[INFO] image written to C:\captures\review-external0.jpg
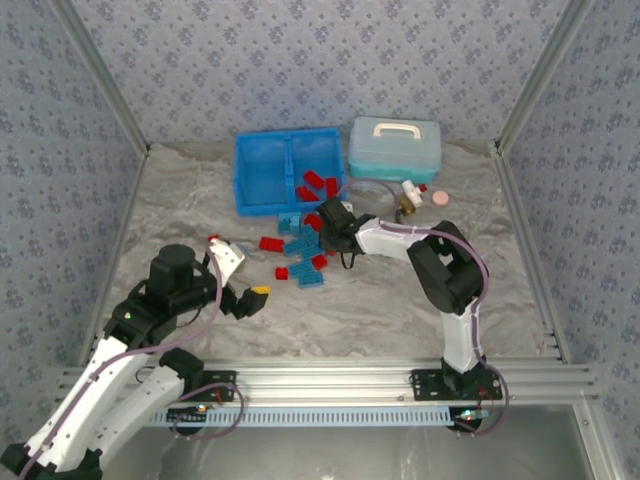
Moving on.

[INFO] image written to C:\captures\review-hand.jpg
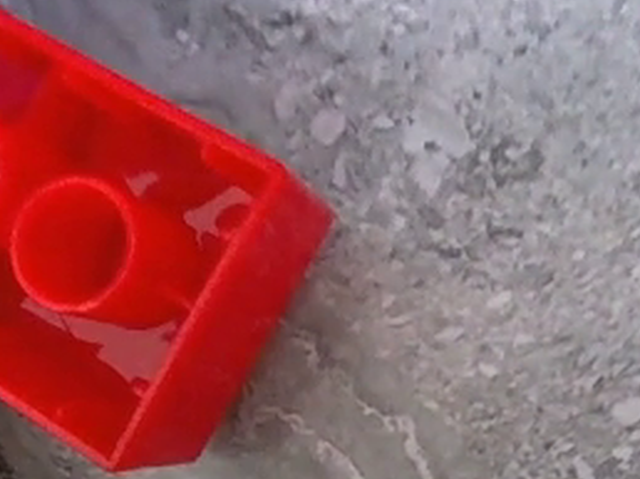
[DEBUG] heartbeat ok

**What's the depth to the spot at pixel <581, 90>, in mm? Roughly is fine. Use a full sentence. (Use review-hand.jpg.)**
The camera depth at the spot at pixel <581, 90> is 105 mm.

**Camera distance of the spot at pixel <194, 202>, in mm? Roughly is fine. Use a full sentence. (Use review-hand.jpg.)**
The camera depth at the spot at pixel <194, 202> is 108 mm.

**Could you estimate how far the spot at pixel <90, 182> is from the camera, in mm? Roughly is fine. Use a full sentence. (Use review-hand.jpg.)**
The distance from the camera to the spot at pixel <90, 182> is 92 mm.

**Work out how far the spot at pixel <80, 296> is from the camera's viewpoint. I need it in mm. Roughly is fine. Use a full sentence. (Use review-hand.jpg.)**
The estimated depth of the spot at pixel <80, 296> from the camera is 94 mm.

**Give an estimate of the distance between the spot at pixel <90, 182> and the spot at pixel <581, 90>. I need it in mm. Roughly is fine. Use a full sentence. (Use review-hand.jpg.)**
The vector from the spot at pixel <90, 182> to the spot at pixel <581, 90> has a length of 52 mm.

